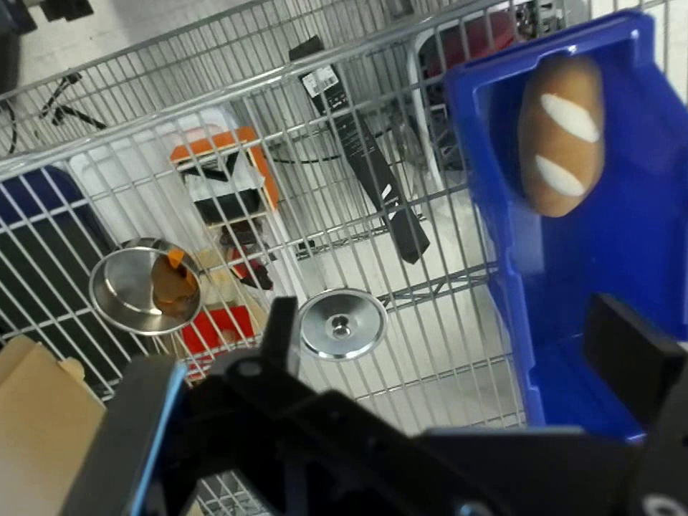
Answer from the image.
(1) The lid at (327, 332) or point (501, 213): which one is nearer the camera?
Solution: point (501, 213)
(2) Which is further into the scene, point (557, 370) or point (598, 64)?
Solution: point (557, 370)
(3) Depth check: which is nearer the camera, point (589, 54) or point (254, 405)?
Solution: point (254, 405)
